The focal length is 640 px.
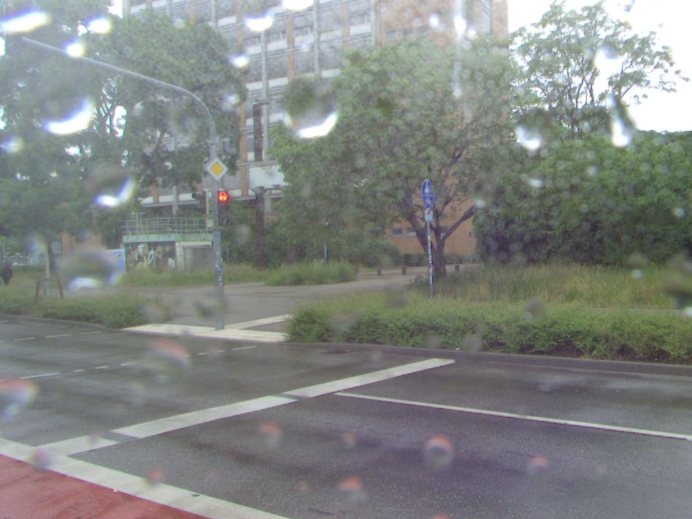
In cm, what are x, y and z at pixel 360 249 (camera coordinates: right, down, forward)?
(115, -65, 4625)

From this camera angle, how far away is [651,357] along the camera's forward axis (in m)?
8.61

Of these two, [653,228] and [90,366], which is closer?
[90,366]

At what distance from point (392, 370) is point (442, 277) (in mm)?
13282

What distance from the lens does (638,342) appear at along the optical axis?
8.73 meters

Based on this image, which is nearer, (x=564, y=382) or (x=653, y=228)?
(x=564, y=382)

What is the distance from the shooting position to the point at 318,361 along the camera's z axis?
34.1 feet

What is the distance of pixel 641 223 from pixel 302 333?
16852mm

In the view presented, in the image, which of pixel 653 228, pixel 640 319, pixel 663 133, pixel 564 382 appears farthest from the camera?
pixel 663 133

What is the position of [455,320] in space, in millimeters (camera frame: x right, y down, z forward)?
(1878, 1001, 10819)

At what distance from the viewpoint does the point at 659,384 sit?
809 centimetres

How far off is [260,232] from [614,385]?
3653cm

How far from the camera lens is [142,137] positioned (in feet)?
148

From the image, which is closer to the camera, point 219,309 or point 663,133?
point 219,309

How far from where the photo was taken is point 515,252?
95.6 ft

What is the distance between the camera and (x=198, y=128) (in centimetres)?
4746

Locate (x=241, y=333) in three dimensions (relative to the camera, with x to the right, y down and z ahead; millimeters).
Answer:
(-2236, 1572, 14776)

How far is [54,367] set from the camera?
35.7 feet

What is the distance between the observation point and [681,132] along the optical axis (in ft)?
81.9

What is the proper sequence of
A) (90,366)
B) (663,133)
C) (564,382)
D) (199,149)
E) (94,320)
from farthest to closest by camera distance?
(199,149)
(663,133)
(94,320)
(90,366)
(564,382)

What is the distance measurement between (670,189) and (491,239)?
9.34 meters

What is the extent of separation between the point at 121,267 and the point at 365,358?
30543 millimetres

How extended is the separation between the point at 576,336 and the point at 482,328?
160 centimetres
